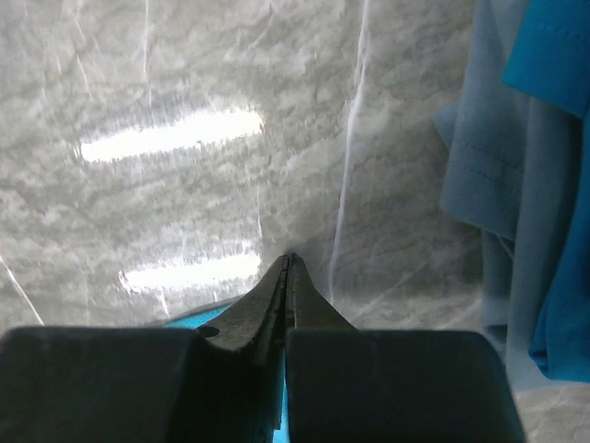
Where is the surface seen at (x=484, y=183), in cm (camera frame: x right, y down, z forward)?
(5.9, -1.2, 11.7)

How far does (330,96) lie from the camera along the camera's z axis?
12.9cm

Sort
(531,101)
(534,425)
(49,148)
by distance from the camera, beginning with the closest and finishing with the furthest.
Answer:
(531,101) → (49,148) → (534,425)

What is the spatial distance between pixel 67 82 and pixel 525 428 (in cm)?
24.7

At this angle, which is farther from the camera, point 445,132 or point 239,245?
point 239,245

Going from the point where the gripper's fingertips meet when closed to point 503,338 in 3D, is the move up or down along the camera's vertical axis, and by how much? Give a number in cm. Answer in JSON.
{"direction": "down", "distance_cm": 2.9}

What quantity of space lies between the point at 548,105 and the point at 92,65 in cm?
14.9

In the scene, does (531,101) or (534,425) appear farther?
(534,425)

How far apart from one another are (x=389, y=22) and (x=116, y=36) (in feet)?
0.31

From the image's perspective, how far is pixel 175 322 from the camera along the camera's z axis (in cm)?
16.5

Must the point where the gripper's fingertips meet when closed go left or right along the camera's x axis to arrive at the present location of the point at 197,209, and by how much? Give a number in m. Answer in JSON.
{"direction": "left", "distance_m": 0.037}

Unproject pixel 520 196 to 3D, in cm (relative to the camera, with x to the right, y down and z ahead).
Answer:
(6.9, -0.7, 11.4)

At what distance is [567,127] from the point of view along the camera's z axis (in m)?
0.09

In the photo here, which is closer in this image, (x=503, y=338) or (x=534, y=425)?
(x=503, y=338)

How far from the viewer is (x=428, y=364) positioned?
32 mm

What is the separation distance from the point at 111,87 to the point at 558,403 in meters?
0.23

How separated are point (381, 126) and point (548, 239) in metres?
0.06

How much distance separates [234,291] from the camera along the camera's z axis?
0.16 m

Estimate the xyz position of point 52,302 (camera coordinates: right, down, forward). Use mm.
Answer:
(-117, 38, 167)

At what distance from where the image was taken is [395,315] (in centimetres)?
15.5

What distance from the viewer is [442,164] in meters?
0.13

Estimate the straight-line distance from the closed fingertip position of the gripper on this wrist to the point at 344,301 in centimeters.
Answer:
2.9

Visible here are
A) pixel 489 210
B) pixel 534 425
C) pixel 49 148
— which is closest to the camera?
pixel 489 210

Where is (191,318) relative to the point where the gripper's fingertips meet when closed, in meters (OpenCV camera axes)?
(-0.045, 0.026, 0.014)

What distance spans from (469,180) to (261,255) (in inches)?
3.29

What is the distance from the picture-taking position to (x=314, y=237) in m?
0.15

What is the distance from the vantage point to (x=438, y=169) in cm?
13.4
